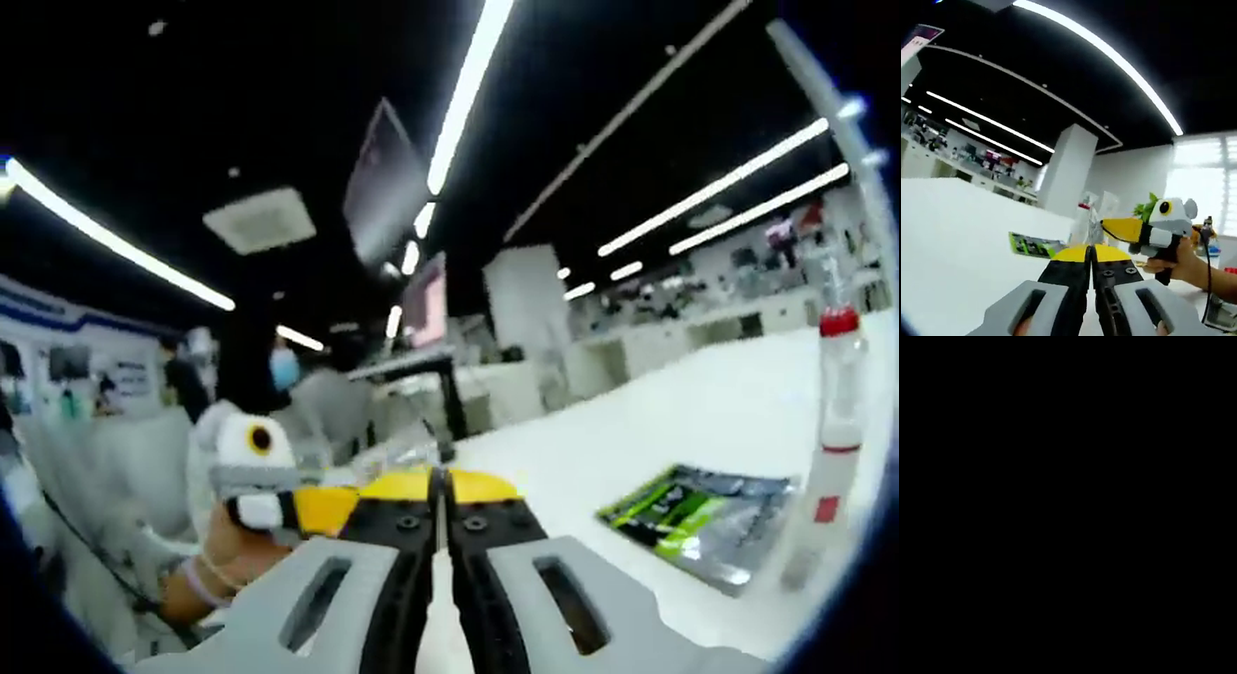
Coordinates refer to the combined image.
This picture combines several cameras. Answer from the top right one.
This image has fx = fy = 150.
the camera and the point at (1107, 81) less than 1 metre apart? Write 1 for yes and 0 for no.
0
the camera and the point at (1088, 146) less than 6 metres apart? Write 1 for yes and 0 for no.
1
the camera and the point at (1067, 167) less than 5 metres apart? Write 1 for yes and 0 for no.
1
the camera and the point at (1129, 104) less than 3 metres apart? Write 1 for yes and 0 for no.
1
